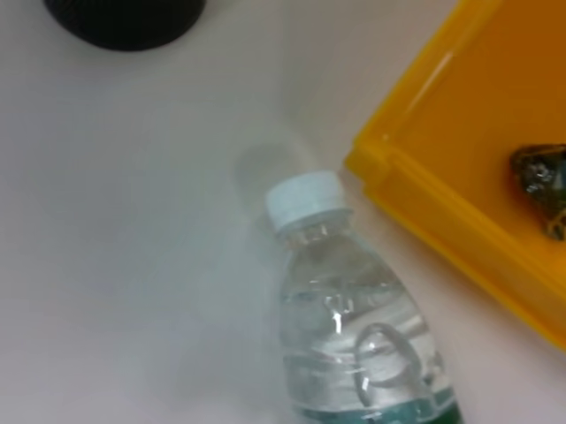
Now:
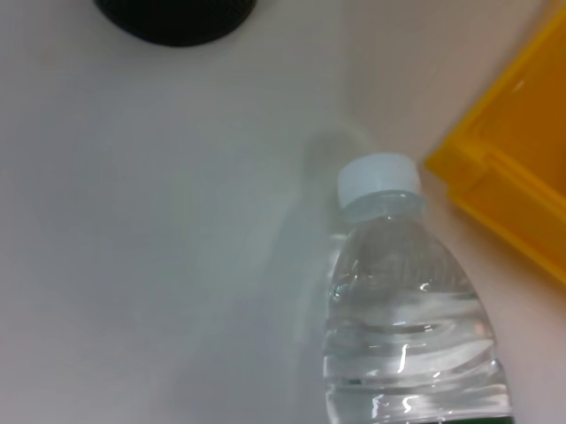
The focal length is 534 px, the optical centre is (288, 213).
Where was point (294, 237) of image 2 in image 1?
[231, 229]
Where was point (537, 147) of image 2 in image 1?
[460, 152]
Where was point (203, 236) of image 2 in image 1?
[145, 226]
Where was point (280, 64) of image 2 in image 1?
[225, 70]
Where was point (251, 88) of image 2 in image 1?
[196, 92]
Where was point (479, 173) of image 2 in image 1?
[385, 171]
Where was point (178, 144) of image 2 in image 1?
[124, 141]
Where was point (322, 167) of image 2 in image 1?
[260, 165]
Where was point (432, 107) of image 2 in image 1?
[365, 113]
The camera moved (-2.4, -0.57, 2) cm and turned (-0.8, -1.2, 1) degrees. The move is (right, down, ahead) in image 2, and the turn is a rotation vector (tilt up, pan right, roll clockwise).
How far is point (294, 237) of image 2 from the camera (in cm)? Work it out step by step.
In image 1: (231, 229)
Lens distortion: small
Corrected for the turn = (231, 229) rotated by (0.8, 1.2, -1) degrees = (243, 222)
Shift in x = 243 - 294 = -51 px
Pixels from centre = 243 - 288 = -45 px
Depth = (focal length × move right - pixels from centre × move ahead) / shift = (534 × (-2.4) - (-45) × 2) / (-51) = (-1281.6 - (-90)) / (-51) = -1191.6 / (-51) = 23.4 cm
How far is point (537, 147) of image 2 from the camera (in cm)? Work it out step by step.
In image 1: (460, 152)
Lens distortion: small
Corrected for the turn = (460, 152) rotated by (0.8, 1.2, -1) degrees = (472, 141)
Shift in x = 472 - 537 = -65 px
Pixels from centre = 472 - 288 = 184 px
Depth = (focal length × move right - pixels from centre × move ahead) / shift = (534 × (-2.4) - 184 × 2) / (-65) = (-1281.6 - 368) / (-65) = -1649.6 / (-65) = 25.4 cm
